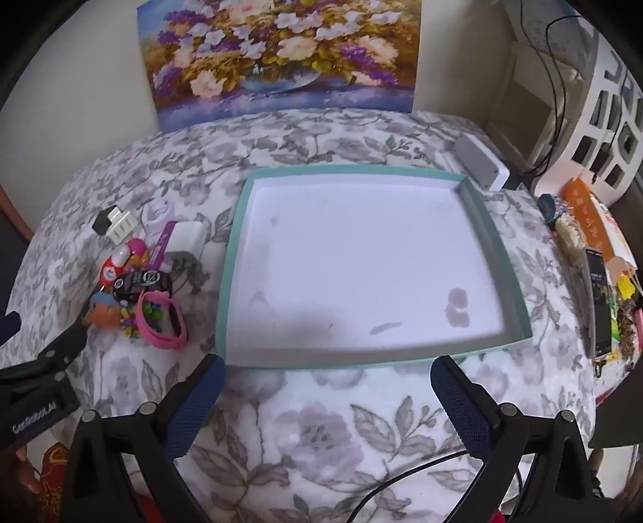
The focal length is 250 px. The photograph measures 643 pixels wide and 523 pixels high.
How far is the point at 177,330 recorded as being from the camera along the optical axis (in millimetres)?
205

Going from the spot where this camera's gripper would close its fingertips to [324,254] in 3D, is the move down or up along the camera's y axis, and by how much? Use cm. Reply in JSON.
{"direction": "up", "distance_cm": 6.6}

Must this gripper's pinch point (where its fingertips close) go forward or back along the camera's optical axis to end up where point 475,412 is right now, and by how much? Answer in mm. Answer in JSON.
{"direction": "back", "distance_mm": 66}

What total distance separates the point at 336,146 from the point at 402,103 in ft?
0.744

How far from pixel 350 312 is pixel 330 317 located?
0.019m

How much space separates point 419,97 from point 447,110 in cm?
8.7

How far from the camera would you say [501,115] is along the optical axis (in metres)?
0.425

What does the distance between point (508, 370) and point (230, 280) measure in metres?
0.292

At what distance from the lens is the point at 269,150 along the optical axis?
348mm

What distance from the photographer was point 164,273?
226 millimetres

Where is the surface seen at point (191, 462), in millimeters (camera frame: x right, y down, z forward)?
(-122, 162, 155)

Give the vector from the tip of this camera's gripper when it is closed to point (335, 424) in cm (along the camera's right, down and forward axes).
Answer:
(0.7, 7.9, 5.0)

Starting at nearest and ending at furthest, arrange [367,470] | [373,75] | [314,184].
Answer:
1. [367,470]
2. [314,184]
3. [373,75]

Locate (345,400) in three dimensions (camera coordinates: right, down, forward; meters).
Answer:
(0.016, 0.097, 0.189)

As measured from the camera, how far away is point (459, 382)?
7.8 centimetres

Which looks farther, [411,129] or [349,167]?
[411,129]

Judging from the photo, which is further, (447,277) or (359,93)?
(359,93)

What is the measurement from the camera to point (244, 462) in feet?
0.528

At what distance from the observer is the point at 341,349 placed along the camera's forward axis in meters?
0.208

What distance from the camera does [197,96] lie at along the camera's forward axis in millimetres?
375

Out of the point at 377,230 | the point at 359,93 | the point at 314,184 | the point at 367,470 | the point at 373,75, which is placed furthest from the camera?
the point at 359,93

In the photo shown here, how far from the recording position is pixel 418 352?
204 mm

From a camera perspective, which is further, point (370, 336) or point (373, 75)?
point (373, 75)

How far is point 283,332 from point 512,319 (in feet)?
0.779

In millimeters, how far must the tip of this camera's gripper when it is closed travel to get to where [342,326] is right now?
89

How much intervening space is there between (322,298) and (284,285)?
0.131ft

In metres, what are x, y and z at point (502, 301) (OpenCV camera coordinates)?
(0.194, 0.020, 0.222)
